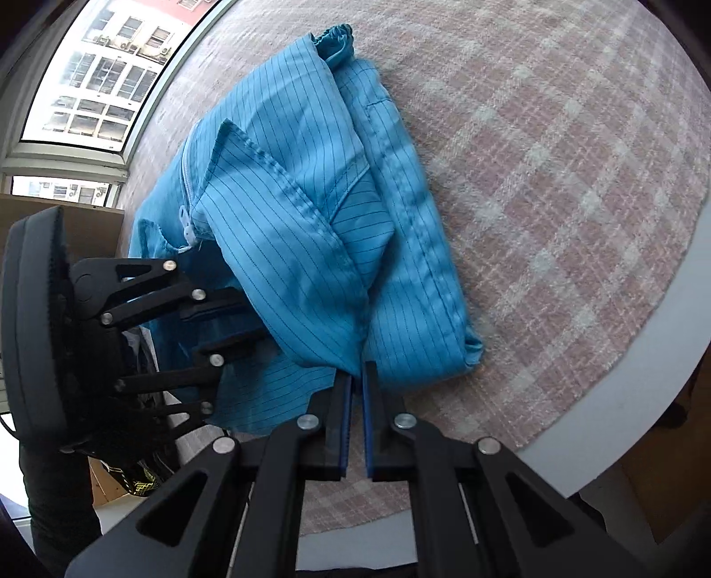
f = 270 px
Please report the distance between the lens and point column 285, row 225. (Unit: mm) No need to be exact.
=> 107 mm
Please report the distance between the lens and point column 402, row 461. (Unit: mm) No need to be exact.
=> 68 mm
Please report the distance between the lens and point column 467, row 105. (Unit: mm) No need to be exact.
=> 125 mm
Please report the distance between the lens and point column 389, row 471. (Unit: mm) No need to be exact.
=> 67 mm
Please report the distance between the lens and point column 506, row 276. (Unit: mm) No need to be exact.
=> 132 mm
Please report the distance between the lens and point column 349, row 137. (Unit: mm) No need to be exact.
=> 110 mm
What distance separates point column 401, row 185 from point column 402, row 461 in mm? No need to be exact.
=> 110 mm
